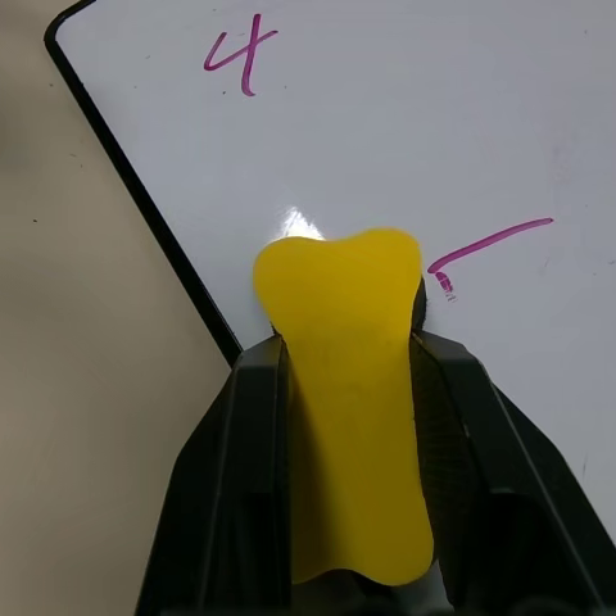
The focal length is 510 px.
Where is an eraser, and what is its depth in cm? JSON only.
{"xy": [345, 410], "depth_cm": 9.1}
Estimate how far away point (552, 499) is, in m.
0.061
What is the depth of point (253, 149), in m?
0.146
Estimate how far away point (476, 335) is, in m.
0.115
